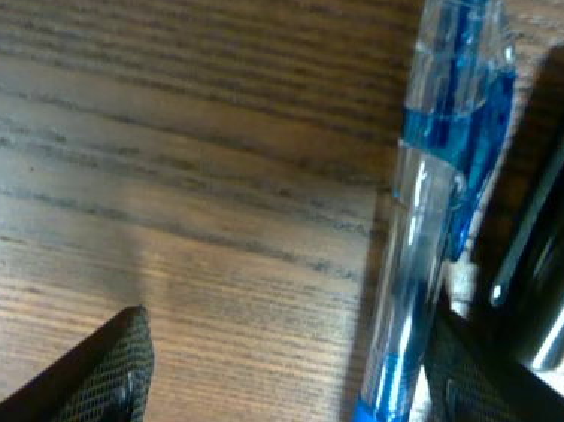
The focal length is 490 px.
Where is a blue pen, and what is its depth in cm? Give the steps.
Position in the image: (458, 103)
Edge pixels: (399, 157), (490, 173)
Size in pixels = √((490 - 399)² + (173 - 157)²) = 92 px
True size ≈ 1.4 cm
Distance = focal length × true size / size in pixels = 490 × 1.4 / 92 = 7.5 cm
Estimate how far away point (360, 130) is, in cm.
8.1
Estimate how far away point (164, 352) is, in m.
0.105
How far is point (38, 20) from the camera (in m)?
0.079
